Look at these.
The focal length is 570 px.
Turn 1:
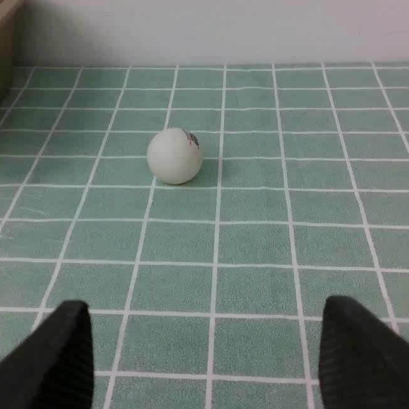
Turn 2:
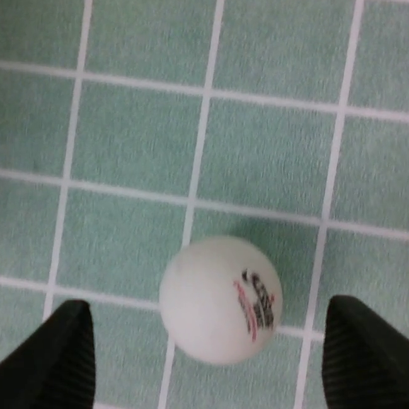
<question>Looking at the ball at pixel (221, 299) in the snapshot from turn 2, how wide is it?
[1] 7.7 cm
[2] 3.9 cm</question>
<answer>[2] 3.9 cm</answer>
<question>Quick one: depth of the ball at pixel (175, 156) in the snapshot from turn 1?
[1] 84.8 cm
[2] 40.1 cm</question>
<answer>[2] 40.1 cm</answer>
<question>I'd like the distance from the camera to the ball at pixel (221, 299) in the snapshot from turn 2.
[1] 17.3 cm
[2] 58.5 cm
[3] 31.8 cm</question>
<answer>[1] 17.3 cm</answer>
